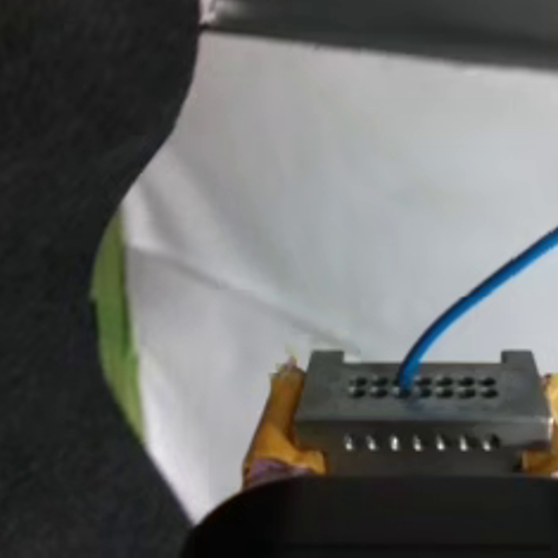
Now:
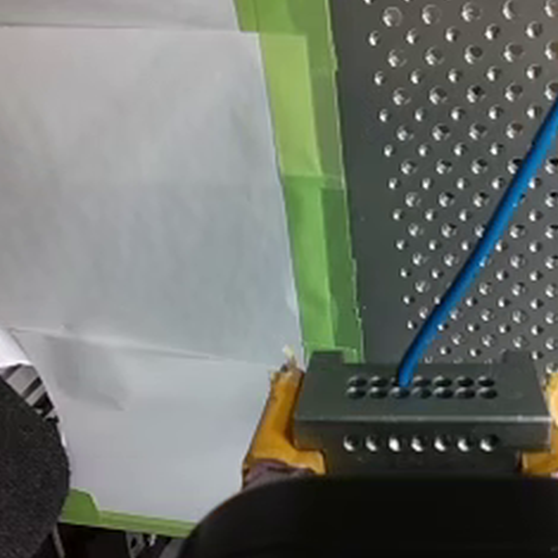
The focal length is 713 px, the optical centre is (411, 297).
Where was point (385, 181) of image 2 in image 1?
out of view
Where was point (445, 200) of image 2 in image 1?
out of view
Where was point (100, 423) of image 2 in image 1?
out of view
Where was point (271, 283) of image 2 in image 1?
out of view
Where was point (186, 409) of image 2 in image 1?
out of view
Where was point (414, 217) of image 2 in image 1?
out of view
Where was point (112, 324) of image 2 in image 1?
out of view
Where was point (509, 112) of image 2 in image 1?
out of view
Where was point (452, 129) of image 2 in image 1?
out of view
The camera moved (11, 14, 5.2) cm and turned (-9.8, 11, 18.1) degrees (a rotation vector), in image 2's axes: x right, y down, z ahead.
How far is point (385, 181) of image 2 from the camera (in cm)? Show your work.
In image 1: out of view, so can't triangulate
Depth ≈ 41.3 cm
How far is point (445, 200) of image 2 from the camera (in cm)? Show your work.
In image 1: out of view, so can't triangulate
Depth ≈ 41.5 cm
